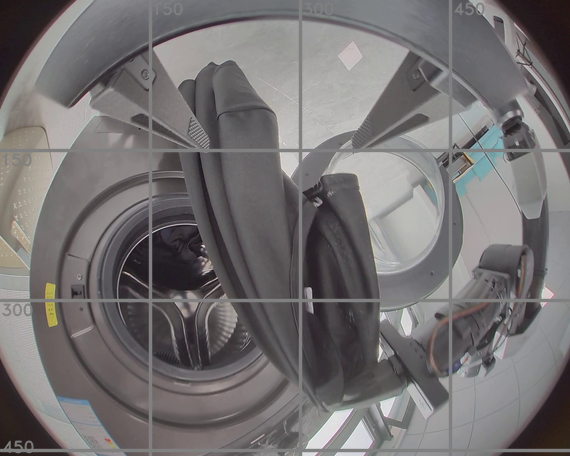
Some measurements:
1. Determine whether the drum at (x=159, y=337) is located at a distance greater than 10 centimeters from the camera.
yes
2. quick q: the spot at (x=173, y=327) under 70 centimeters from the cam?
yes
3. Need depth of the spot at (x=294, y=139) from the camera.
61.3 centimeters
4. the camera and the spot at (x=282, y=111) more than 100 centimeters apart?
no
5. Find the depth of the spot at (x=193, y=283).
43.4 centimeters
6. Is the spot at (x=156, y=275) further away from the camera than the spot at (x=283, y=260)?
yes
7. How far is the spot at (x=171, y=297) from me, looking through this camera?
36.8 centimeters
